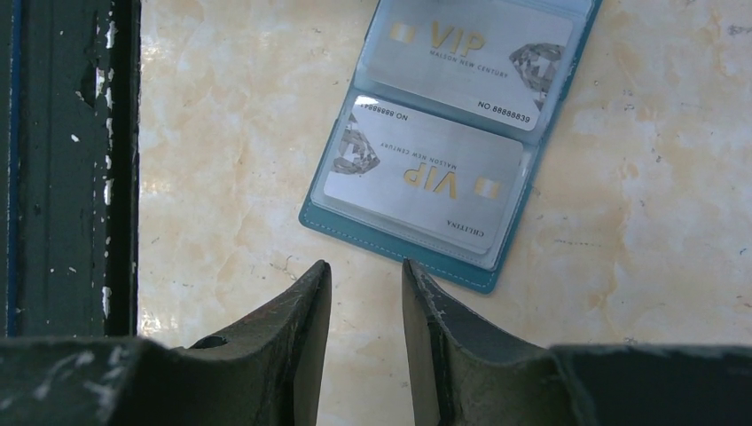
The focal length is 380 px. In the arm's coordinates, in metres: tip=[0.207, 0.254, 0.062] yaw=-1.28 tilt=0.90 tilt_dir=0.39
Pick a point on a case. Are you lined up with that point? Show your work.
Case: pixel (419, 193)
Where the gripper would land, going straight down: (380, 258)
Gap right in the picture ≈ 0.020 m
Gap up in the picture ≈ 0.033 m
Picture right, in the arm's axes = (cos(yaw), sin(yaw)) = (cos(-1.28), sin(-1.28)) = (0.287, -0.958)
Picture up, in the arm's axes = (-sin(yaw), cos(yaw)) = (0.958, 0.287)
Move = gap right * picture right + gap up * picture up = 0.020 * (0.287, -0.958) + 0.033 * (0.958, 0.287) = (0.037, -0.010) m
Target = tip + move = (0.207, 0.254) + (0.037, -0.010) = (0.244, 0.244) m
Distance to move = sqrt(0.037^2 + (-0.010)^2) = 0.038 m
Lined up (within 0.02 m)? 0.038 >= 0.02, so no
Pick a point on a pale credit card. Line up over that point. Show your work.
Pale credit card: pixel (424, 170)
Where the gripper would land, going straight down: (380, 258)
Gap right in the picture ≈ 0.022 m
Gap up in the picture ≈ 0.043 m
Picture right, in the arm's axes = (cos(yaw), sin(yaw)) = (cos(-1.28), sin(-1.28)) = (0.287, -0.958)
Picture up, in the arm's axes = (-sin(yaw), cos(yaw)) = (0.958, 0.287)
Move = gap right * picture right + gap up * picture up = 0.022 * (0.287, -0.958) + 0.043 * (0.958, 0.287) = (0.048, -0.009) m
Target = tip + move = (0.207, 0.254) + (0.048, -0.009) = (0.255, 0.245) m
Distance to move = sqrt(0.048^2 + (-0.009)^2) = 0.049 m
Lined up before moving (within 0.02 m)? 0.049 >= 0.02, so no
